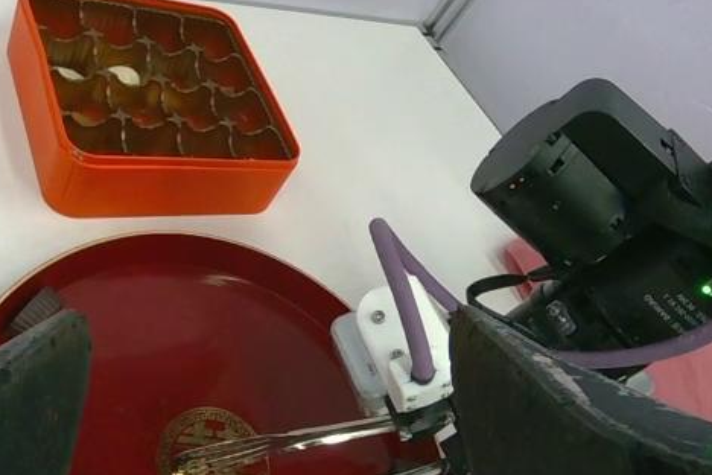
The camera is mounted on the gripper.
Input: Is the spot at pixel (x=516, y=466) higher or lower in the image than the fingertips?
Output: Lower
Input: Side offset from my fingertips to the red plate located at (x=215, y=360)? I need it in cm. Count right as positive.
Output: -4
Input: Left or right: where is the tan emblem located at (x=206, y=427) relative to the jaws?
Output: left
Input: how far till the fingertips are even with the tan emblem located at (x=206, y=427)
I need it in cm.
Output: 8
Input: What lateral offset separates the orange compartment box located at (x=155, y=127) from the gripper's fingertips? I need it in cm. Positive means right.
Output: -8
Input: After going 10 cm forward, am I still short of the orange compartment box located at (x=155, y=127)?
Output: Yep
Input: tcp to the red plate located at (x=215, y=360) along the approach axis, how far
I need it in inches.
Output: 5
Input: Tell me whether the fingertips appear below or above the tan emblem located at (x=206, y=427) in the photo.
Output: Above
